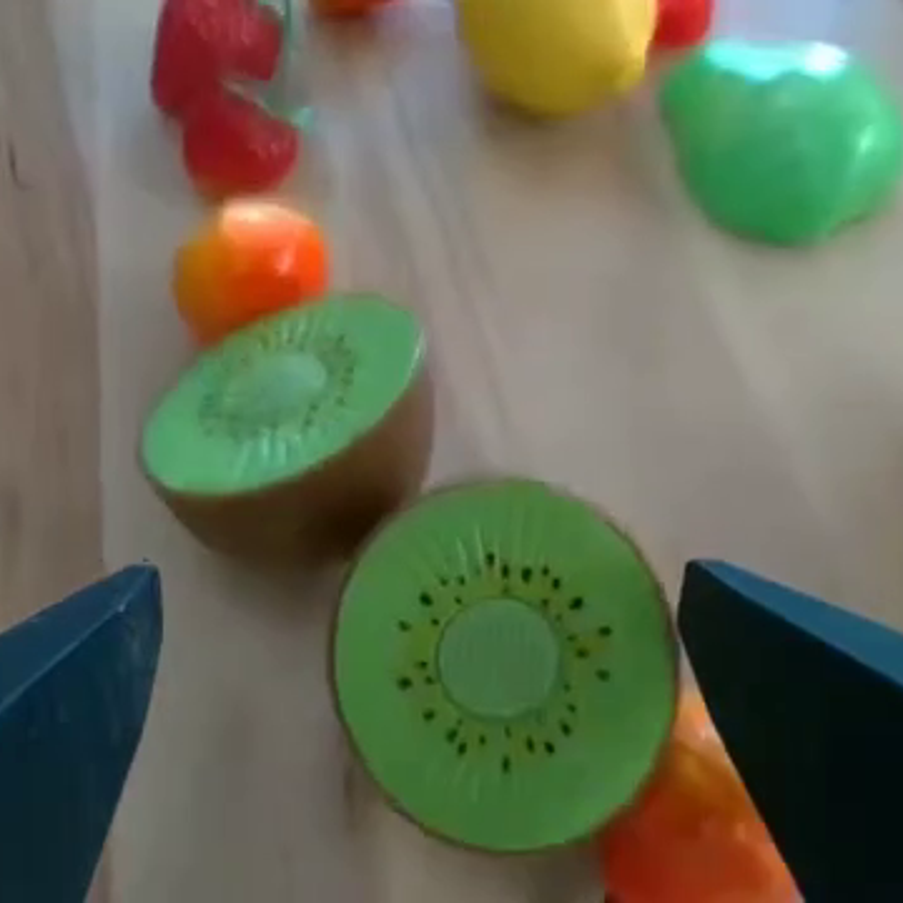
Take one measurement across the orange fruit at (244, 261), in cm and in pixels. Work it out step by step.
Actual size ~ 3.1 cm
Edges: (176, 293), (317, 228)
Size in pixels = sqrt((317 - 176)**2 + (293 - 228)**2) = 155 px
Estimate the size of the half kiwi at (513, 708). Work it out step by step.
Actual size ~ 4.9 cm
Edges: (468, 484), (541, 845)
Size in pixels = sqrt((541 - 468)**2 + (845 - 484)**2) = 368 px
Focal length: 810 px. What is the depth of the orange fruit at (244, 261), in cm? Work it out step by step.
Depth = focal length * actual size / size in pixels = 810 * 3.1 / 155 = 16.2 cm
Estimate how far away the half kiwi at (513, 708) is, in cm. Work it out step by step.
Depth = focal length * actual size / size in pixels = 810 * 4.9 / 368 = 10.8 cm
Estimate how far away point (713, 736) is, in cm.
11.3
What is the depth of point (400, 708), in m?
0.113
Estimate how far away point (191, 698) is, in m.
0.141
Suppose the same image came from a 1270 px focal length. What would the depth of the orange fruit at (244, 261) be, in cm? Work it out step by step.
Depth = focal length * actual size / size in pixels = 1270 * 3.1 / 155 = 25.4 cm
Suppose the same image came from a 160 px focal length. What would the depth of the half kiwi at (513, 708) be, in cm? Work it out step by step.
Depth = focal length * actual size / size in pixels = 160 * 4.9 / 368 = 2.1 cm
